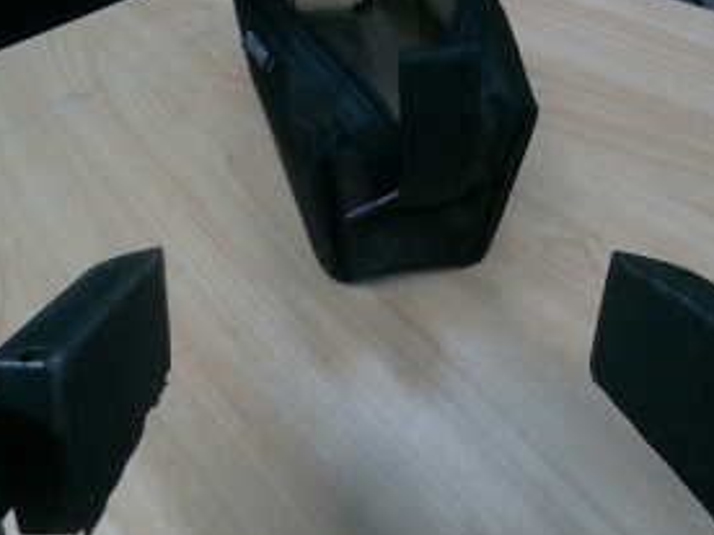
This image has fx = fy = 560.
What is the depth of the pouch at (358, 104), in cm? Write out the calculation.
Actual size: about 7.3 cm
Edges: (271, 132), (518, 54)
Size in the image = sqrt((518 - 271)^2 + (132 - 54)^2) = 259 px
Depth = focal length * actual size / size in the image = 560 * 7.3 / 259 = 15.8 cm
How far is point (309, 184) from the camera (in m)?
0.160
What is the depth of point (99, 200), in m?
0.229
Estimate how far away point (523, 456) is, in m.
0.149
